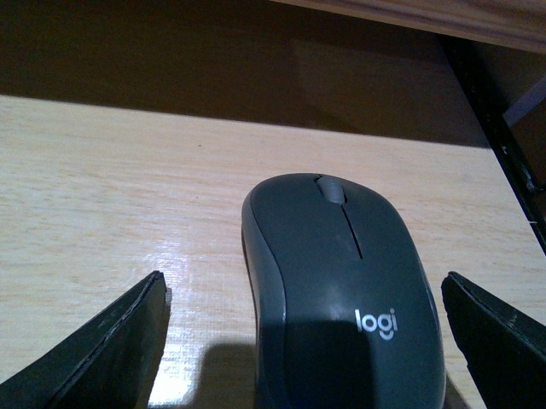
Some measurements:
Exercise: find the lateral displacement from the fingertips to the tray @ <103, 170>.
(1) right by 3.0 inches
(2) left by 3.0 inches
2
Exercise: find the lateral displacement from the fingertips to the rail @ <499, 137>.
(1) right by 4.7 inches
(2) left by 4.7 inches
1
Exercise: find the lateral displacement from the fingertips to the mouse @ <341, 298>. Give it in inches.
Right by 0.4 inches
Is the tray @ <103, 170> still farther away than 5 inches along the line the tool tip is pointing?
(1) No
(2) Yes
1
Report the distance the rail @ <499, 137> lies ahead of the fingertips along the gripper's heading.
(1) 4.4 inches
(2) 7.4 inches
1
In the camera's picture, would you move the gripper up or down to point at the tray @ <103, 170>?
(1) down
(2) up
2
